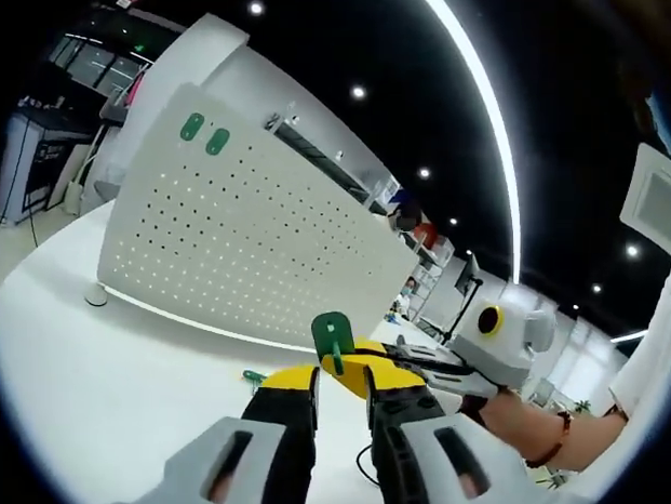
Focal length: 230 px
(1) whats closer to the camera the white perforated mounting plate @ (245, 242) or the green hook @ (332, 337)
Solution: The green hook.
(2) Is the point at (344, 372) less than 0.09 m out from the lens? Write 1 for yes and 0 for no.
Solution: 0
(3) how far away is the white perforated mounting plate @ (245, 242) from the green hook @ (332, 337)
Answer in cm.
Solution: 29.3 cm.
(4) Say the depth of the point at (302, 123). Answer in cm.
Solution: 259.8 cm.
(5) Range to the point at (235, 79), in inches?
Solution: 75.4 in.
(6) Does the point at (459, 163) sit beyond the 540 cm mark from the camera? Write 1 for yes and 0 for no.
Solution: 0
